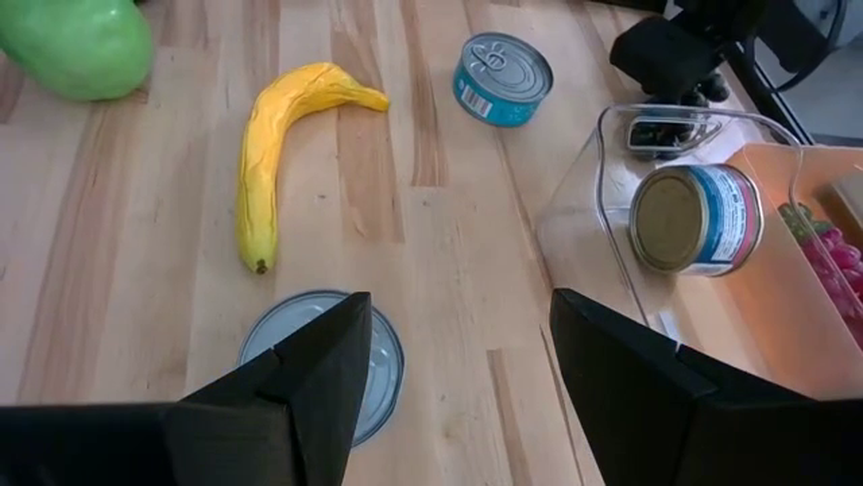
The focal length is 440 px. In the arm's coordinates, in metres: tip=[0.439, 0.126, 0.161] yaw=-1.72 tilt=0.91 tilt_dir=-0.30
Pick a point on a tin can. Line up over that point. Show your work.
Tin can: pixel (387, 369)
Spot straight below the gripper: (394, 420)
Offset right in the image ≈ -0.007 m
Offset up in the image ≈ 0.022 m
Image right, in the arm's axes = (cos(yaw), sin(yaw)) = (cos(-1.72), sin(-1.72)) = (-0.149, -0.989)
Image up, in the arm's axes = (-sin(yaw), cos(yaw)) = (0.989, -0.149)
Move = offset right × image right + offset up × image up = -0.007 × (-0.149, -0.989) + 0.022 × (0.989, -0.149) = (0.023, 0.004) m
Target = tip + move = (0.439, 0.126) + (0.023, 0.004) = (0.462, 0.130) m
Length of the move = √(0.023² + 0.004²) = 0.023 m
Lined up before the move (within 0.02 m)? 0.023 ≥ 0.02, so no
